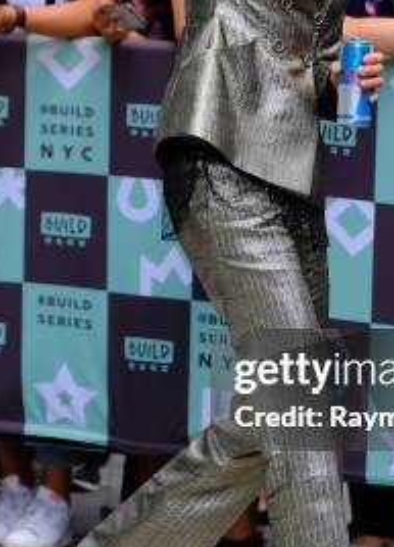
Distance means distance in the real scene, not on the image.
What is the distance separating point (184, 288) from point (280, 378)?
1810 millimetres

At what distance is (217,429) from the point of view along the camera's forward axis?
19.4ft

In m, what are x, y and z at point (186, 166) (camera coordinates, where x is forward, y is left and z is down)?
(5.93, 0.02, -0.22)

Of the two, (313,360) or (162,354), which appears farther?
(162,354)

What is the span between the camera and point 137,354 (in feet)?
25.3

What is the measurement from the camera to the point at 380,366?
7.31 meters

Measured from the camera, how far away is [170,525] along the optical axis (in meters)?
5.94

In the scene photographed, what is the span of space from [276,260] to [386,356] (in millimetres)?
1473

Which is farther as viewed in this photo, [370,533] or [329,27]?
[370,533]

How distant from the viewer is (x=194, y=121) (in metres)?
5.86

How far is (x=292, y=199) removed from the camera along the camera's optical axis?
5.94 meters

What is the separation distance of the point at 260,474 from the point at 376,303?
1450mm

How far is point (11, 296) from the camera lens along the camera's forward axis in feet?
26.0

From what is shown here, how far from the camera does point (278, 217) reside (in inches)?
233

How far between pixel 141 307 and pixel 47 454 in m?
0.64

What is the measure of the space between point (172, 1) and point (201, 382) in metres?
1.04

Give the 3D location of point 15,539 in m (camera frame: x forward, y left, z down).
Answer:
(7.93, 0.50, 0.73)

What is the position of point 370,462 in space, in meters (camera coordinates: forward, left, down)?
(7.34, -0.44, 0.48)

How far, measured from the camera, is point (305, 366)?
5.86 m

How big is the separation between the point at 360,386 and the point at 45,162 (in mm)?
1120
